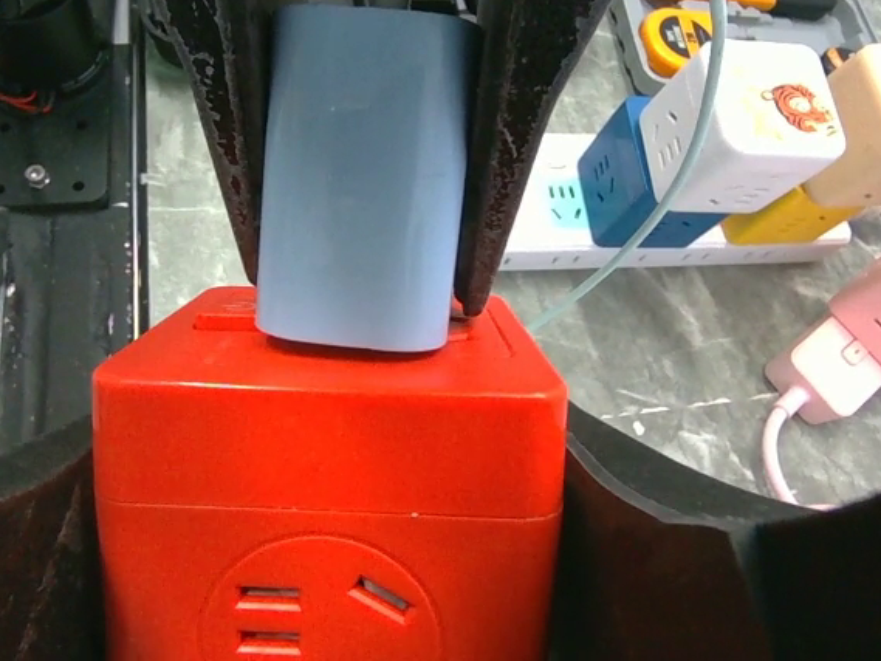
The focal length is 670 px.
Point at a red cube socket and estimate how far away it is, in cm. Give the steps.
Location: (330, 479)
Edge pixels: (95, 474), (562, 474)
Apparent span = 562 - 95 = 467 px
True span ~ 5.7 cm
Distance = focal length * true span / apparent span = 670 * 5.7 / 467 = 8.2 cm
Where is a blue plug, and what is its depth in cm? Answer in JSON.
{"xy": [613, 164], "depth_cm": 35.1}
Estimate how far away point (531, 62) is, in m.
0.077
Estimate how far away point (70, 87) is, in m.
0.376
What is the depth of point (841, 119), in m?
0.308
